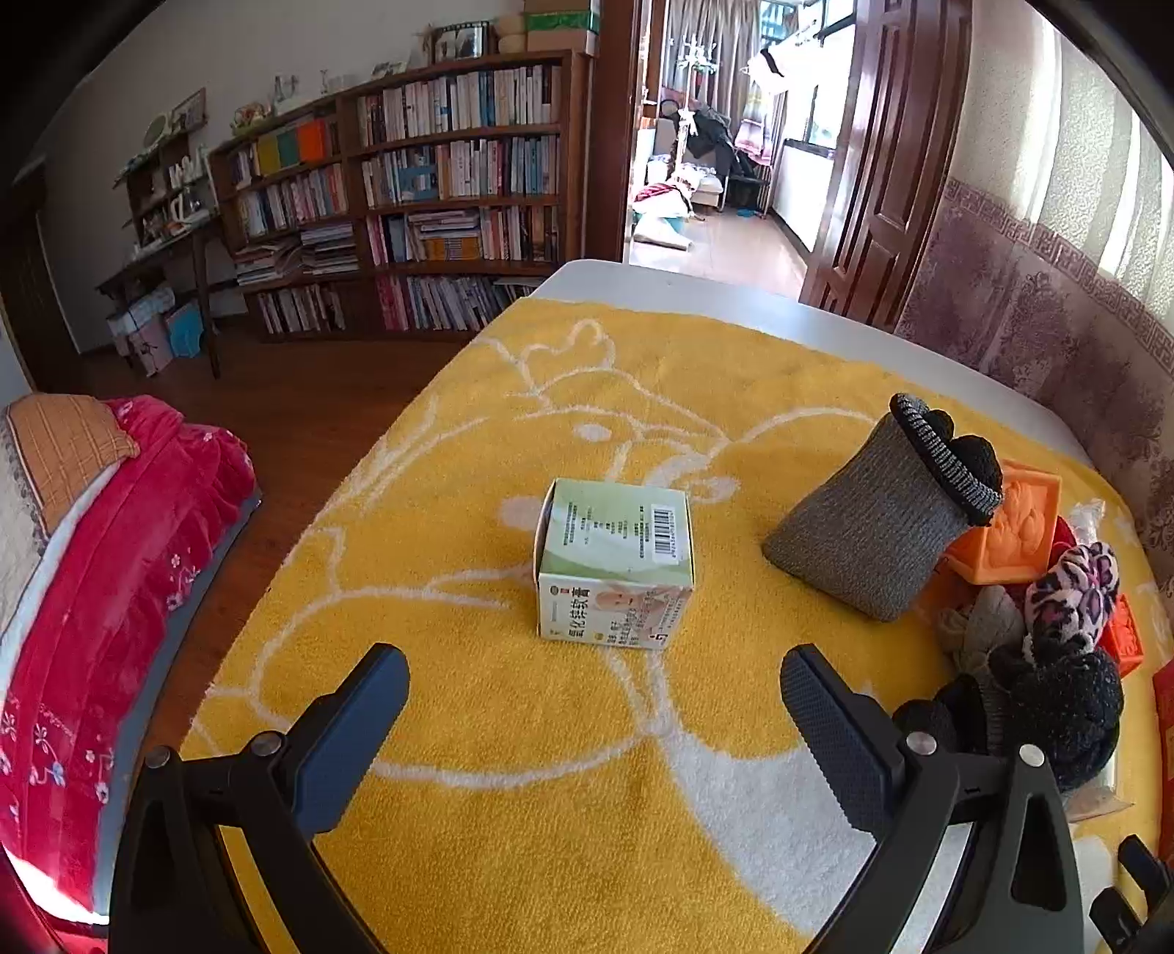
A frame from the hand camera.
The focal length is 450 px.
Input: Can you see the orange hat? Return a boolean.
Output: false
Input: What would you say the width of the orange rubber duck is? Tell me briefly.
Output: I don't see an orange rubber duck.
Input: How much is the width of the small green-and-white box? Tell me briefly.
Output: Width-wise, the small green-and-white box comes in at 53 millimetres.
